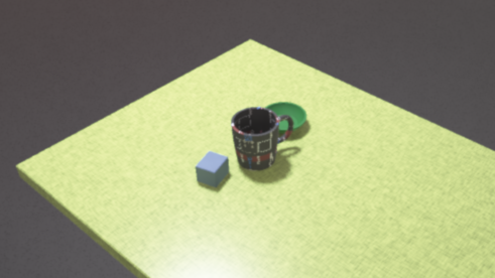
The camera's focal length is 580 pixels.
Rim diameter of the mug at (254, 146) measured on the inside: 7 centimetres
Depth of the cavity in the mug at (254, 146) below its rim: 8 centimetres
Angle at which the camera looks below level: 39 degrees
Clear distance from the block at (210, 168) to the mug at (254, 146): 2 centimetres
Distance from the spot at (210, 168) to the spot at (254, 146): 8 centimetres
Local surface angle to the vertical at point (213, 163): 89 degrees
